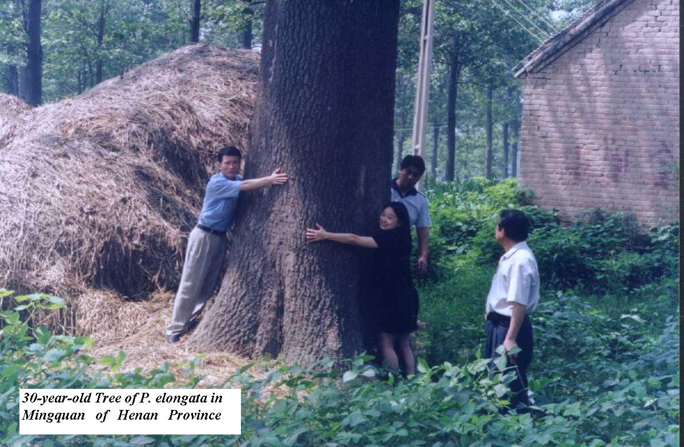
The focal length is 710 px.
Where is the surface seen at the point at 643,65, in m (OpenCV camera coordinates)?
(5.55, -2.92, 13.16)

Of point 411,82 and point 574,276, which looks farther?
point 411,82

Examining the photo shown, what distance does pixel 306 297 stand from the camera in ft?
16.5

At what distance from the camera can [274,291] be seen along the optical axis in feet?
16.9

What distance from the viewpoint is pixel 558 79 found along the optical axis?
13.8 meters

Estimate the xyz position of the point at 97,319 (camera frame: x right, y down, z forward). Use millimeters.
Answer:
(-2129, 837, 6211)

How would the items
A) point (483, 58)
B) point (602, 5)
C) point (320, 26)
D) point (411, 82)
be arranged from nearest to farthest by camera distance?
point (320, 26) → point (602, 5) → point (483, 58) → point (411, 82)

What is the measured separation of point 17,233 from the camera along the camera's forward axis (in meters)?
6.43

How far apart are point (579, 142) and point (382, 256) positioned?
9.67 meters

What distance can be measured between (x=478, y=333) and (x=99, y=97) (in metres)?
5.34

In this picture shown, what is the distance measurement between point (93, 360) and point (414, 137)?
8580mm

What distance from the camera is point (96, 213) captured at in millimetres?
6773

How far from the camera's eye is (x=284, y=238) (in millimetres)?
5082

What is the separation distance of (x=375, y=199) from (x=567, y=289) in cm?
541

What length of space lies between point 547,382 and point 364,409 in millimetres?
1860

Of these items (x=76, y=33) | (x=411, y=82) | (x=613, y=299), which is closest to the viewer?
(x=613, y=299)

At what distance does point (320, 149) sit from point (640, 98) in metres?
10.1

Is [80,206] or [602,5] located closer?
[80,206]

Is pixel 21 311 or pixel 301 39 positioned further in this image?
pixel 21 311

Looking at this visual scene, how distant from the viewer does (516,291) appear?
4352 mm

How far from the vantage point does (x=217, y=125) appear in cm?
826

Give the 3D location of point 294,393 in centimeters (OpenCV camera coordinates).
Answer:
(-26, 94, 394)

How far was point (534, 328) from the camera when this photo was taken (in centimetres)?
637
